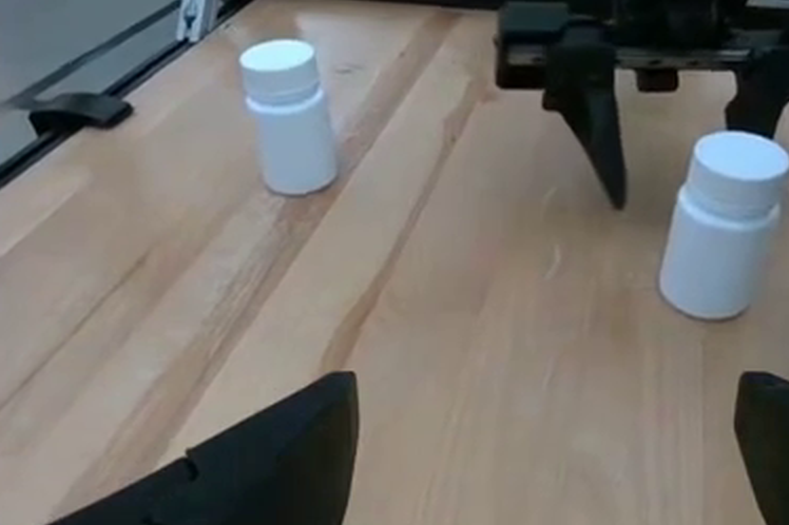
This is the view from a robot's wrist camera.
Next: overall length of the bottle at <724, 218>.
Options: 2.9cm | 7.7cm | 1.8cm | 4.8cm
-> 7.7cm
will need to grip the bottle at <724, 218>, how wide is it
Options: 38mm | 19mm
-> 38mm
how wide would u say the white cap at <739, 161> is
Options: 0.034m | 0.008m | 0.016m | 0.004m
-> 0.034m
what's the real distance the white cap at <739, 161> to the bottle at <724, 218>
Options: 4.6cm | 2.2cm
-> 2.2cm
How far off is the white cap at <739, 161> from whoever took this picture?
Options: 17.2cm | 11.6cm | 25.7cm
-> 25.7cm
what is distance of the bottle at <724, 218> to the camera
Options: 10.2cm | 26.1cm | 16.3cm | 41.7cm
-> 26.1cm
